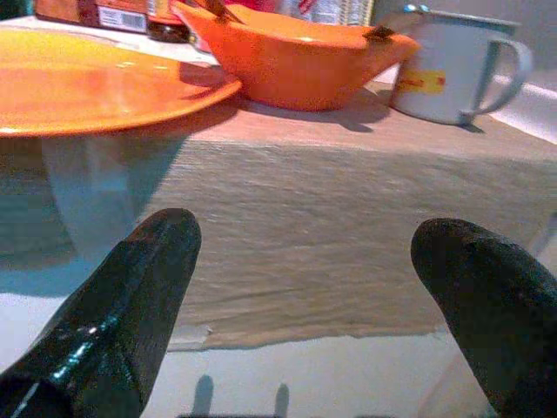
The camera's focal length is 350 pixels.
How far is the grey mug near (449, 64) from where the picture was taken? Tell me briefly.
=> The depth is 27.2 cm.
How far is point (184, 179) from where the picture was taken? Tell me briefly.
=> The depth is 20.3 cm.
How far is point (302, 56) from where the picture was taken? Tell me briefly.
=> The depth is 20.7 cm.
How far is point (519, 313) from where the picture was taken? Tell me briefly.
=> The depth is 6.4 cm.
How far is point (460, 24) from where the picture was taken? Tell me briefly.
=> The depth is 25.9 cm.
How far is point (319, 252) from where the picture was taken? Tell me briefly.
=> The depth is 25.8 cm.
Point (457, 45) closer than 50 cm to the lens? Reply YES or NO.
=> YES.
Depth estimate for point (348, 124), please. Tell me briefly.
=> Roughly 25.3 cm.
